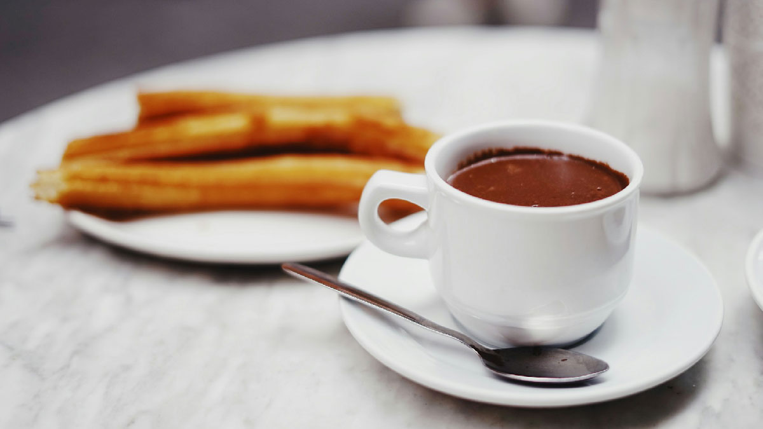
Prompt: I'd like to know how much farther the spot at pixel (752, 89) is than the spot at pixel (517, 316) from where the camera is. Measure in inches. Tell me briefly.
Response: Approximately 5.8 inches.

Prompt: When you look at this photo, can you tell me which of the two, the stack of churros located at (236, 156) or the white saucer located at (623, 340), is positioned farther away from the camera that took it? Tell me briefly.
Response: The stack of churros, by depth.

Prompt: What's the range from the camera to the white ceramic cup located at (515, 242)? Measure in inches. Tell me briefly.
Response: Around 15.7 inches.

